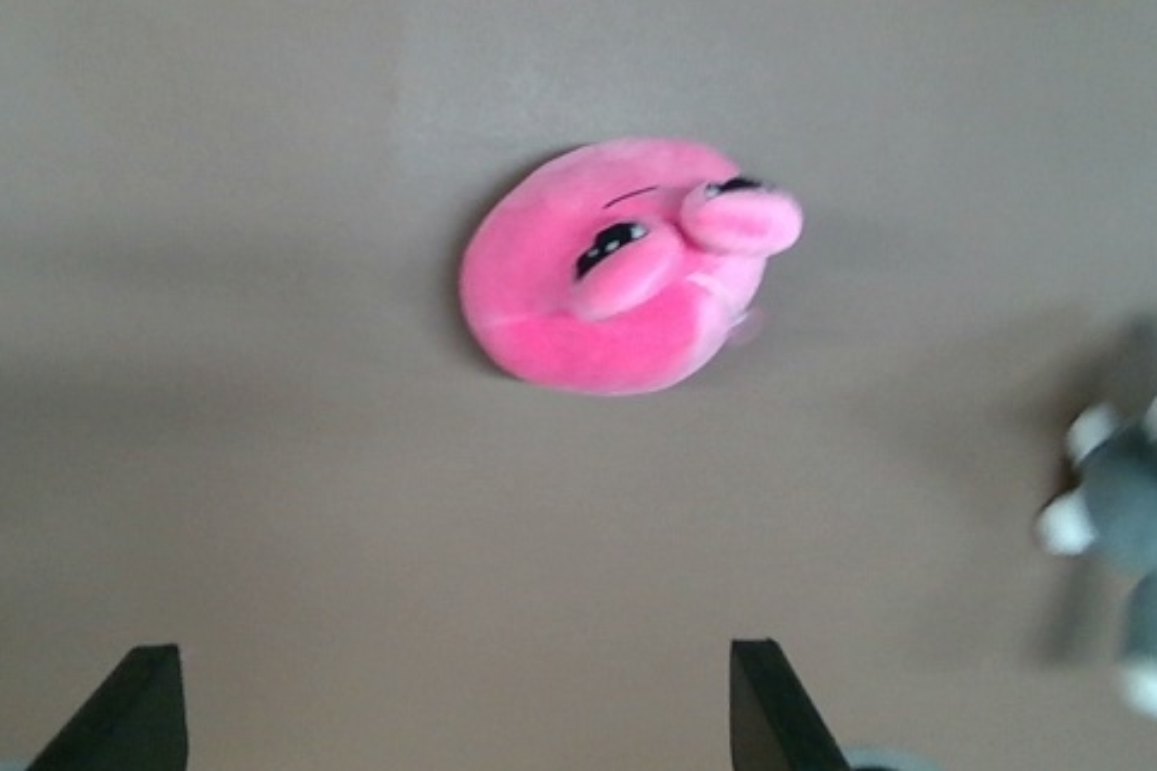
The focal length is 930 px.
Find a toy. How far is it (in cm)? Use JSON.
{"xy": [613, 272], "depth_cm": 45.7}
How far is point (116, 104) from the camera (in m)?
0.58
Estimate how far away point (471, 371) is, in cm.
64.3
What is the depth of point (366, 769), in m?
0.68
